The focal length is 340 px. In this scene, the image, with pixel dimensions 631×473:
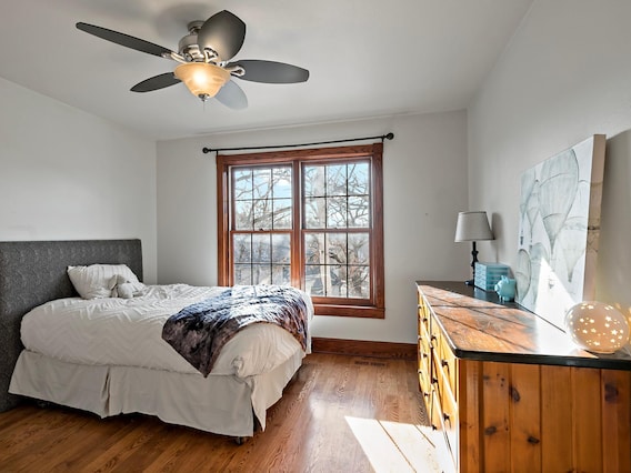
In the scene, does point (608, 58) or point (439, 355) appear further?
point (439, 355)

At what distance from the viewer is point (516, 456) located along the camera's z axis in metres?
1.21

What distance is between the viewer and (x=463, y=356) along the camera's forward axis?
122cm

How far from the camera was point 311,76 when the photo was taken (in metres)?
2.63

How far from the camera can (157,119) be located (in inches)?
138

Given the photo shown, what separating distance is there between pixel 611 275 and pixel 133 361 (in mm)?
2617

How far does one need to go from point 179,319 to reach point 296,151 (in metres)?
2.30

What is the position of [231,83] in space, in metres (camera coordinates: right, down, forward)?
(-0.56, -1.02, 2.23)

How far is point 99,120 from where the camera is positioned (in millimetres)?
3431

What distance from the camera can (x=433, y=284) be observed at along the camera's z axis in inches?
111

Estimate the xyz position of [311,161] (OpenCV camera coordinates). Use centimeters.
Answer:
(-5, -86, 385)

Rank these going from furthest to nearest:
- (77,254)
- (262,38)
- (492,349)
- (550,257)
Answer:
(77,254) → (262,38) → (550,257) → (492,349)

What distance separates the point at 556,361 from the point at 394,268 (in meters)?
2.45

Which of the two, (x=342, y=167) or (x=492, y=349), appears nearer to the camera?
(x=492, y=349)

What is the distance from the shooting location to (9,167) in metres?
2.61

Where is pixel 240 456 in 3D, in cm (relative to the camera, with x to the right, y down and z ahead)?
(-45, 131, 199)

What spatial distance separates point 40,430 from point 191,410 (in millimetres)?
1095

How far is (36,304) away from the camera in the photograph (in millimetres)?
2683

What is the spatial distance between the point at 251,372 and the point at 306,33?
211 centimetres

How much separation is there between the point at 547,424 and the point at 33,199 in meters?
3.71

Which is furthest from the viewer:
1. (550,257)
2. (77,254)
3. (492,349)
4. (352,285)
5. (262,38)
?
(352,285)

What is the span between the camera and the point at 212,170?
4076 mm

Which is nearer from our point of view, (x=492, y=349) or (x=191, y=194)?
(x=492, y=349)
